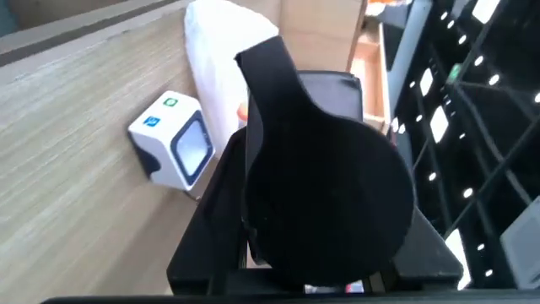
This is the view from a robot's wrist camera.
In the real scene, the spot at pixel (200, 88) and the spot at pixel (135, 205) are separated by 21 centimetres, point to point.
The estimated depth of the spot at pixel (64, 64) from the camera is 25 centimetres.
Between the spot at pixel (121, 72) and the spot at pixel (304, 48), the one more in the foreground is the spot at pixel (121, 72).
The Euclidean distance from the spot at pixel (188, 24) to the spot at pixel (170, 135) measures 18 centimetres.
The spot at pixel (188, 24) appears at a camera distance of 41 centimetres.
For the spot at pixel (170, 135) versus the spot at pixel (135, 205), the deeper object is the spot at pixel (135, 205).
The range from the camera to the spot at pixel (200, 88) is 46 centimetres.
